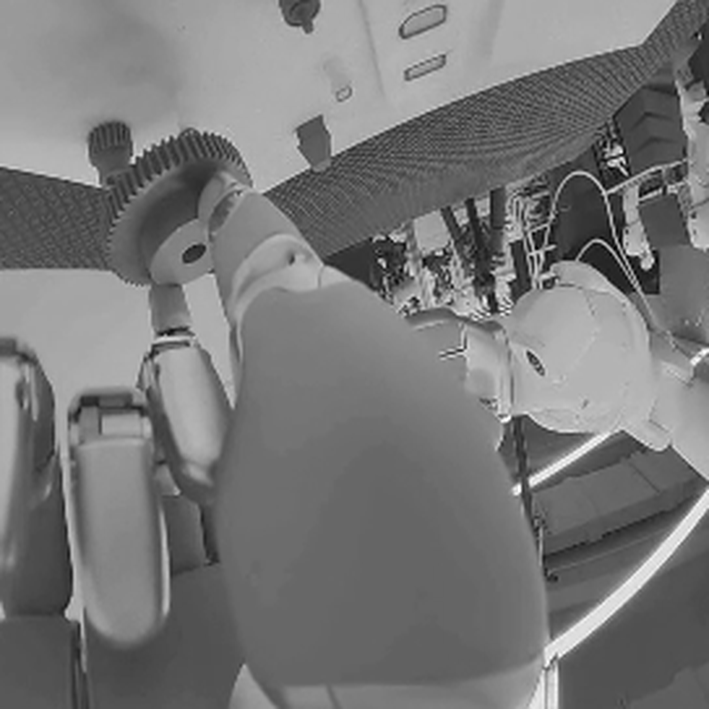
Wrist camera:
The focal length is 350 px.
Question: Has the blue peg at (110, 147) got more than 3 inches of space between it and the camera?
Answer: Yes

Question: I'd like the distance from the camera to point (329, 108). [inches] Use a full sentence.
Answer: As far as I can tell, point (329, 108) is 7.6 inches from the camera.

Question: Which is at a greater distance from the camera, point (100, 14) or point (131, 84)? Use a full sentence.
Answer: Depth comparison of point (100, 14) and point (131, 84): the farther is point (131, 84).

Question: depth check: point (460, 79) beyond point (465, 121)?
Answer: No

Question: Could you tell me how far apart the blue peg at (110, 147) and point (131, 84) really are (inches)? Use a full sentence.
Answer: The 3D distance between the blue peg at (110, 147) and point (131, 84) comes to 1.0 inches.

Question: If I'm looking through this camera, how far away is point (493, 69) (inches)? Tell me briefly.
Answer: Looking through the camera, point (493, 69) is about 7.9 inches away.

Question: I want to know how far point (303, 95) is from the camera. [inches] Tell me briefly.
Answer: The camera is separated from point (303, 95) by 6.8 inches.

